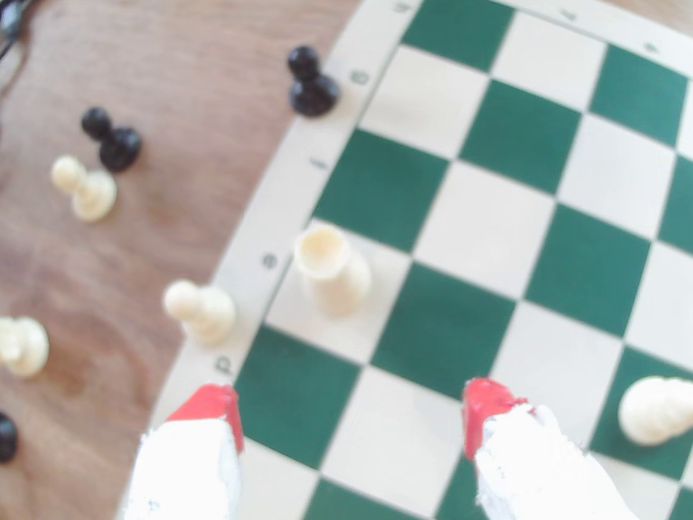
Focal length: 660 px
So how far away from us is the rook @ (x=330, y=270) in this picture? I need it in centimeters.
The rook @ (x=330, y=270) sits about 18.4 cm away.
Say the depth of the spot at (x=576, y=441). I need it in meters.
I'd estimate 0.189 m.
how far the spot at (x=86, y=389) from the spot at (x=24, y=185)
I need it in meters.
Around 0.094 m, point to point.
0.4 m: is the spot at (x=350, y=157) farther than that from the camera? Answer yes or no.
No.
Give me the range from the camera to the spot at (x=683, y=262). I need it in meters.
Roughly 0.200 m.
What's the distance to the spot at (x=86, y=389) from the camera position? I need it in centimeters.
The spot at (x=86, y=389) sits about 21.4 cm away.
